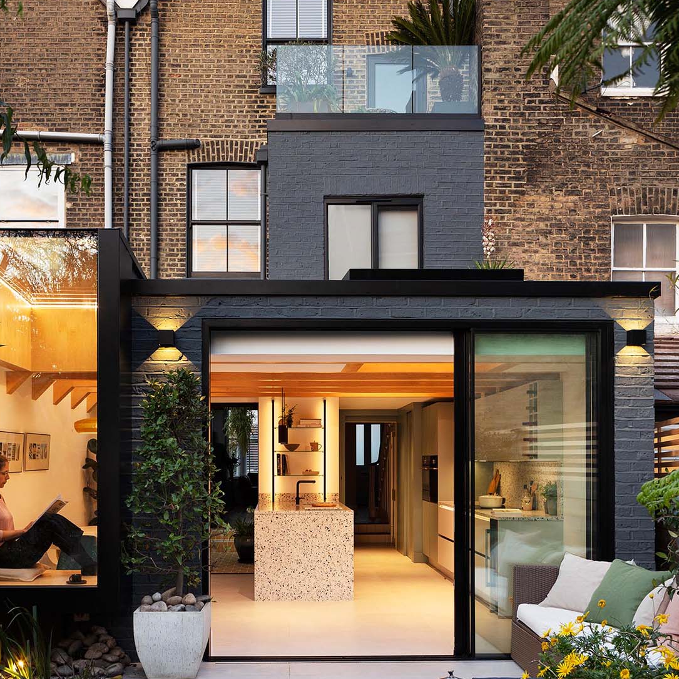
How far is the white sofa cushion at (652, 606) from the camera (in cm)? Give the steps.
Endpoints: (670, 580), (635, 627)
True size ≈ 34.0 cm
Size in pixels = √((670 - 635)² + (627 - 580)²) = 59 px
Focal length ≈ 1000 px
Depth = focal length × true size / size in pixels = 1000 × 34.0 / 59 = 576.3 cm
